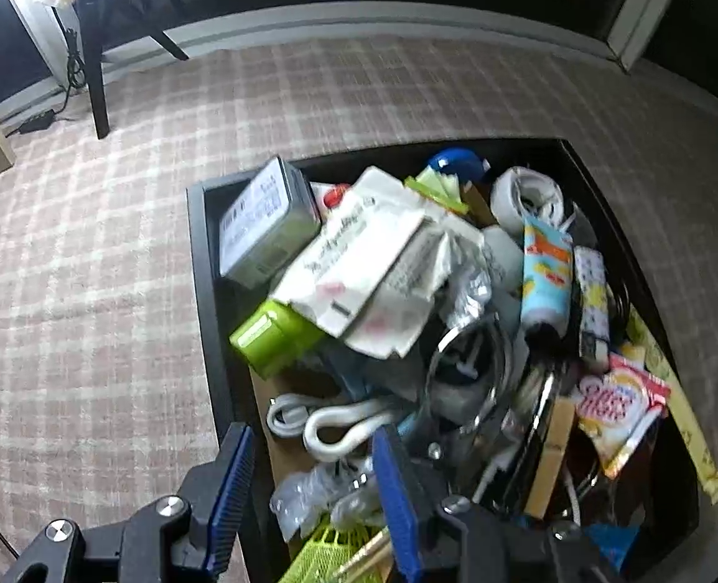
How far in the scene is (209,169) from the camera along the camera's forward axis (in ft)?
0.94

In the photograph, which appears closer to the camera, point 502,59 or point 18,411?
point 18,411

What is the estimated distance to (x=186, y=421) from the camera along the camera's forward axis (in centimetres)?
20.9

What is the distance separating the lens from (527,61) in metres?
0.40

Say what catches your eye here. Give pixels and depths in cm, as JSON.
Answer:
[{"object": "green case", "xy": [274, 337], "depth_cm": 15.5}, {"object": "grey tin", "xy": [265, 225], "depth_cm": 19.3}, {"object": "dark table leg", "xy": [97, 82], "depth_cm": 25.8}, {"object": "black box", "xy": [203, 268], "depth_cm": 20.4}]

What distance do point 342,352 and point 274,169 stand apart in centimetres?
11.6

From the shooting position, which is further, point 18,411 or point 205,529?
point 18,411

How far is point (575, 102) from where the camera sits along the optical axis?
1.246 ft

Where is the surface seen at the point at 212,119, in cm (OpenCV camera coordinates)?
(-12.9, -16.3, 31.0)

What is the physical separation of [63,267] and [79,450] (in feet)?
0.49

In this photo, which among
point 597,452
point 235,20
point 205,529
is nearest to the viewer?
point 205,529

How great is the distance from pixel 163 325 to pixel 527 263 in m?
0.23

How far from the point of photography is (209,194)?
0.733ft

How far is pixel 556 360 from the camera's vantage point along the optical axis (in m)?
0.17

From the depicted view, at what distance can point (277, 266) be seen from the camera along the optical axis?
7.76 inches

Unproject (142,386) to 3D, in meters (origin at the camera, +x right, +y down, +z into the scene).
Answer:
(-0.140, 0.060, 0.215)

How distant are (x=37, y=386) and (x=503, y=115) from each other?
0.48m

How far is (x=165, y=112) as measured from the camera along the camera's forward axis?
0.31m
